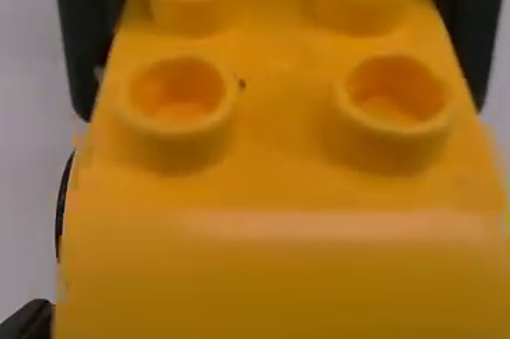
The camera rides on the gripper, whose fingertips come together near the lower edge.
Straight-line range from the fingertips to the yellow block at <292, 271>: 6.2 cm.
